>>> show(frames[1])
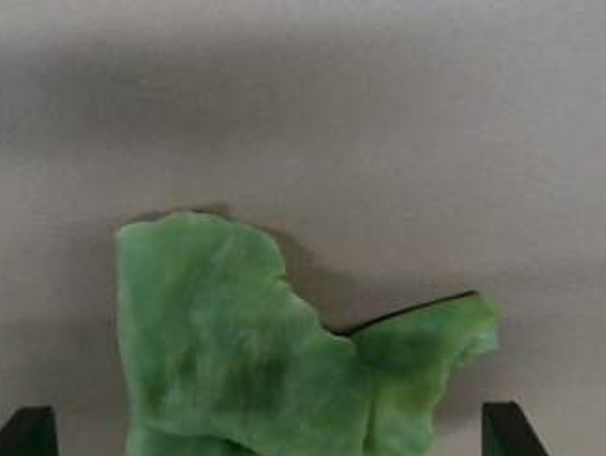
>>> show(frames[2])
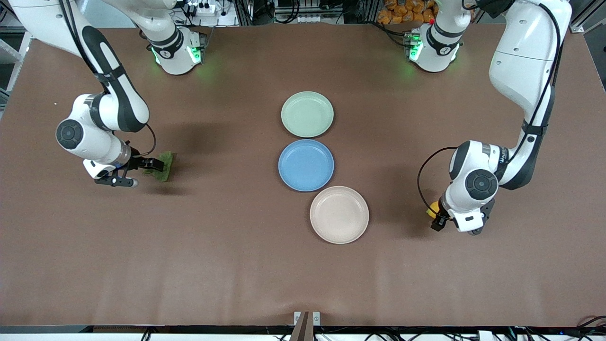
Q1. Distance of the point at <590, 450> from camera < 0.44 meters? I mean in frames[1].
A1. yes

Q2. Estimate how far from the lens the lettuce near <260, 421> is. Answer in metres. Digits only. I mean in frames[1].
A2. 0.201

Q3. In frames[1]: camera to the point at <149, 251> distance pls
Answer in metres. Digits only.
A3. 0.197

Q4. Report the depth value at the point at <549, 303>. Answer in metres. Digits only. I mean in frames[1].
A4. 0.204

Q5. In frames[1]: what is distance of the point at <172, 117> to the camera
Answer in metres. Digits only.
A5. 0.191

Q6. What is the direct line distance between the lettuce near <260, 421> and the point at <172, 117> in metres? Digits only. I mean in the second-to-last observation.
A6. 0.085

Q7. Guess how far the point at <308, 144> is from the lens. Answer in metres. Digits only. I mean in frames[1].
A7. 0.192

